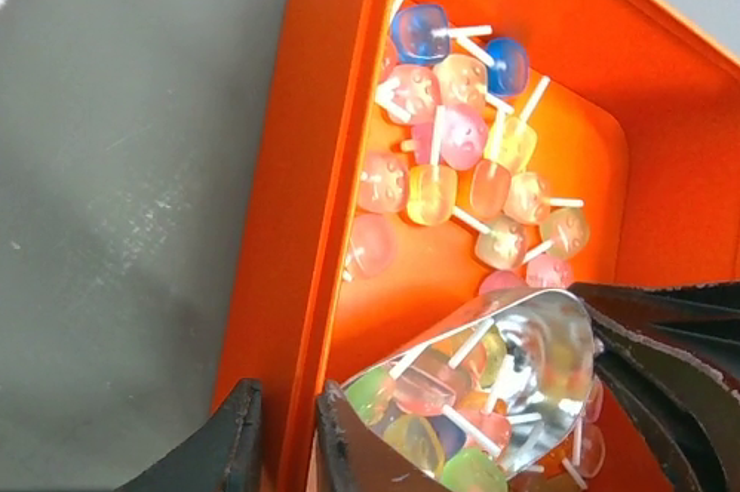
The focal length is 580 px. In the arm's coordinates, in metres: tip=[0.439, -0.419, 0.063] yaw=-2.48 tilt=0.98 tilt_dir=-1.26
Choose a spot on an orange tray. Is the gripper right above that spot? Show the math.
Orange tray: at (641, 122)
Going straight down, the gripper lands at: (233, 382)
Offset right in the image ≈ 0.191 m
Offset up in the image ≈ 0.111 m
Image right, in the arm's axes = (cos(yaw), sin(yaw)) = (cos(-2.48), sin(-2.48)) = (-0.789, -0.614)
Image up, in the arm's axes = (-sin(yaw), cos(yaw)) = (0.614, -0.789)
Move = offset right · image right + offset up · image up = 0.191 · (-0.789, -0.614) + 0.111 · (0.614, -0.789) = (-0.083, -0.205) m
New position = tip + move = (0.439, -0.419) + (-0.083, -0.205) = (0.356, -0.624) m
Distance to move = √((-0.083)² + (-0.205)²) = 0.221 m
Lined up (within 0.02 m)? 0.221 ≥ 0.02, so no
